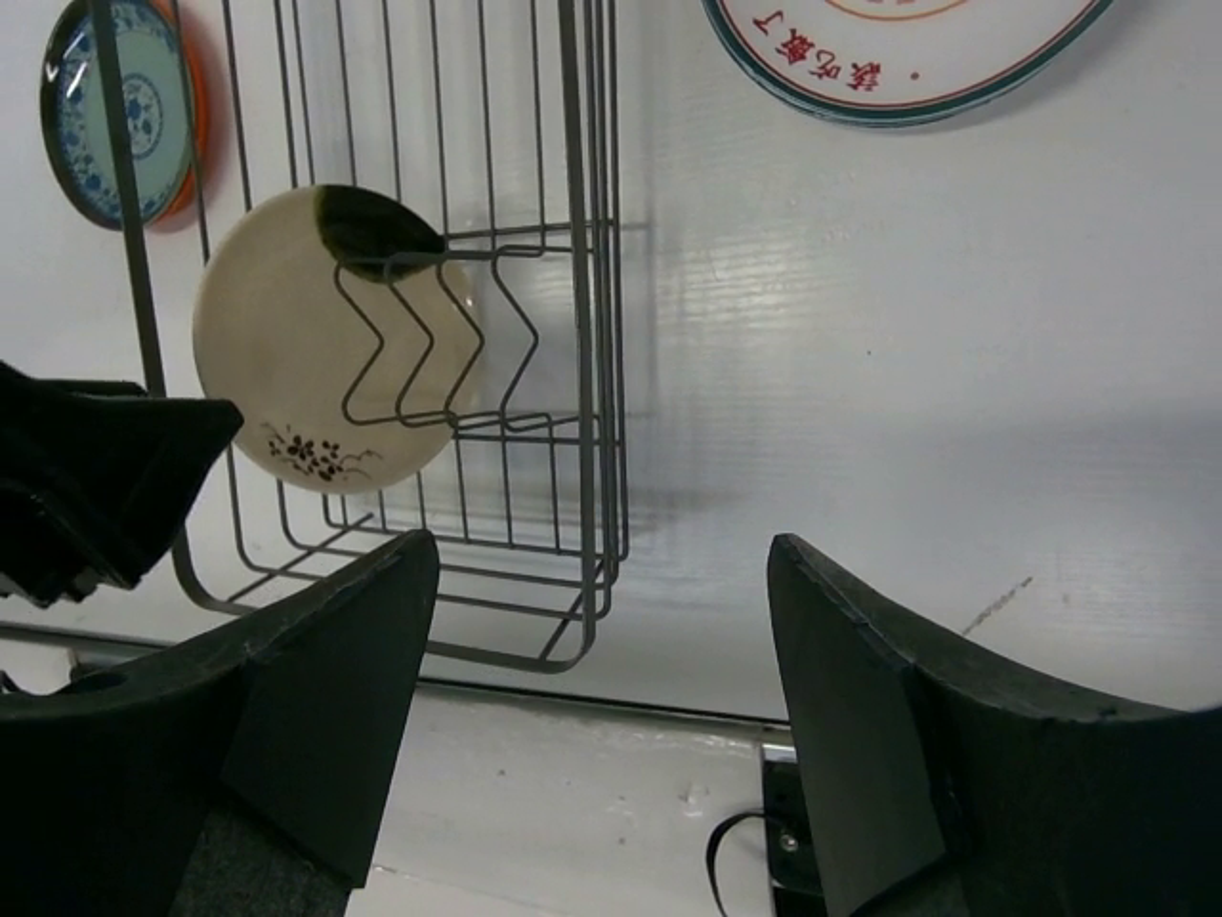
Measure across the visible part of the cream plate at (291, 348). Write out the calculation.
True size ≈ 14.6 cm
Edge pixels: (256, 208), (420, 468)
Size in the image = √((420 − 256)² + (468 − 208)²) = 307 px
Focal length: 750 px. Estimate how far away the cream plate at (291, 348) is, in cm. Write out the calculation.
Distance = focal length × true size / size in the image = 750 × 14.6 / 307 = 35.7 cm
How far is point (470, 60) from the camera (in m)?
0.396
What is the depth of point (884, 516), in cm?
35.7
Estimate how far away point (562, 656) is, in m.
0.445
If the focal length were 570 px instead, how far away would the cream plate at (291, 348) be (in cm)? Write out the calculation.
Distance = focal length × true size / size in the image = 570 × 14.6 / 307 = 27.1 cm
